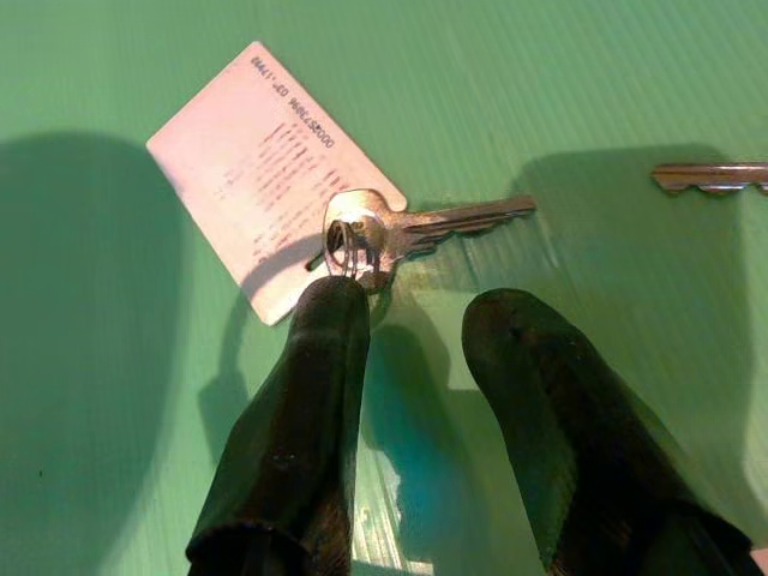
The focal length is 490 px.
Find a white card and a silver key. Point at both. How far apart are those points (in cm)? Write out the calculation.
White card: pixel (255, 159), depth ≈ 14.1 cm
Silver key: pixel (369, 237), depth ≈ 12.1 cm
Difference across the image ≈ 4.2 cm
Depth difference = 14.1 - 12.1 = 2.0 cm
Straight-line distance = √(difference across the image² + depth difference²) = √(4.2² + 2.0²) = 4.7 cm
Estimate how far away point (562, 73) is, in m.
0.13
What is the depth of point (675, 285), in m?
0.11
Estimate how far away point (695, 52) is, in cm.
12.1
